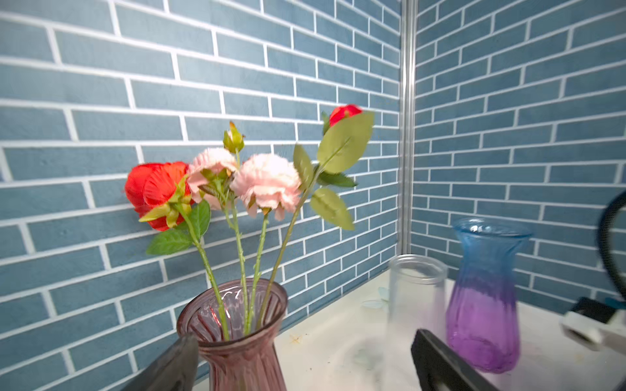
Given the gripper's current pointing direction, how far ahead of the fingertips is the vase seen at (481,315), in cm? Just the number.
17.9
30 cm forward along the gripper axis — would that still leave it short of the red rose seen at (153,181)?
No
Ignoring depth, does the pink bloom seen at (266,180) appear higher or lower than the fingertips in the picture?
Higher
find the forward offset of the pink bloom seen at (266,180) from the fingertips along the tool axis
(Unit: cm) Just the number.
15.8
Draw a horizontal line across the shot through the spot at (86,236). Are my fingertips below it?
Yes
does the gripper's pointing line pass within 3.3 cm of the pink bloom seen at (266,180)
No
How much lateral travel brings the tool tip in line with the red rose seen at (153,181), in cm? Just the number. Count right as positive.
-17.9
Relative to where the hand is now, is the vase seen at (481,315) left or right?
right
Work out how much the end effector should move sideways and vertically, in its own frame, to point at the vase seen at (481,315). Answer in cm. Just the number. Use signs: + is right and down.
28.2, 21.3
